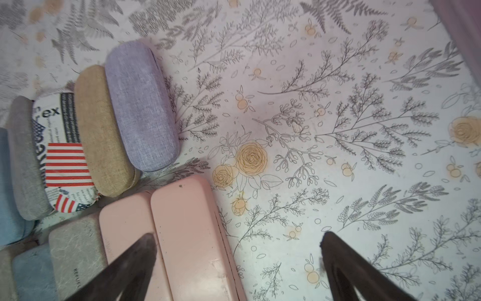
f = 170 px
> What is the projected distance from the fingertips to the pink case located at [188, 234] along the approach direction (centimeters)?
Roughly 6.5 centimeters
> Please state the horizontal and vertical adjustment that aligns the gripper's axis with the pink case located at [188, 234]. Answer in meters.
0.057 meters left, then 0.076 meters down
